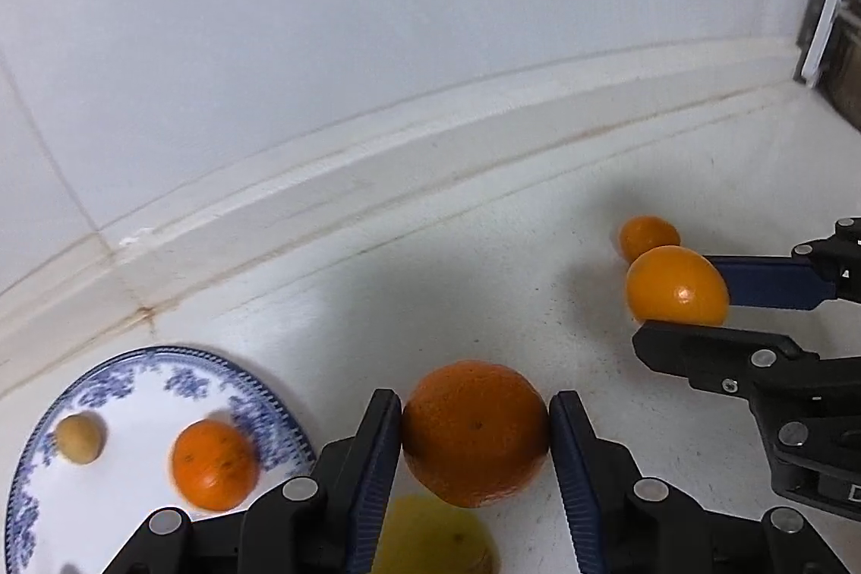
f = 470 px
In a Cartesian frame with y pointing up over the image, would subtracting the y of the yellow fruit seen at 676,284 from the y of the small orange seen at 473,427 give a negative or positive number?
negative

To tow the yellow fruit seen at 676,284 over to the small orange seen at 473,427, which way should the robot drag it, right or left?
left

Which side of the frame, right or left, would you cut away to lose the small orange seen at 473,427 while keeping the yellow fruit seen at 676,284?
left

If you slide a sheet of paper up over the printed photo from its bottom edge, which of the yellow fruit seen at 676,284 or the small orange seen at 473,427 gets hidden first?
the small orange

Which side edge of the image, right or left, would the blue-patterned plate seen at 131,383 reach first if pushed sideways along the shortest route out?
left

